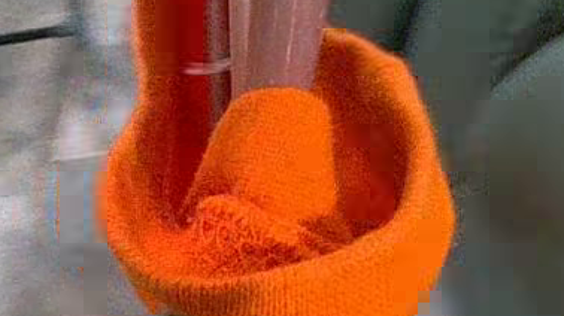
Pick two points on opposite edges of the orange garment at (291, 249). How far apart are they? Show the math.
Actual size ≈ 3.7 cm
Opposite edges: (105, 218), (436, 274)
Size in pixels = √((436 - 105)² + (274 - 218)²) = 336 px
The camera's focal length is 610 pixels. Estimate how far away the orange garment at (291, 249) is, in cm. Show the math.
Depth = focal length × actual size / size in pixels = 610 × 3.7 / 336 = 6.7 cm
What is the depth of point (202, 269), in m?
0.068
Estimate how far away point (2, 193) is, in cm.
84.1
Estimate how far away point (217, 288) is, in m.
0.061
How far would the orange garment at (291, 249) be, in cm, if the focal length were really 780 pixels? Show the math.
Depth = focal length × actual size / size in pixels = 780 × 3.7 / 336 = 8.6 cm
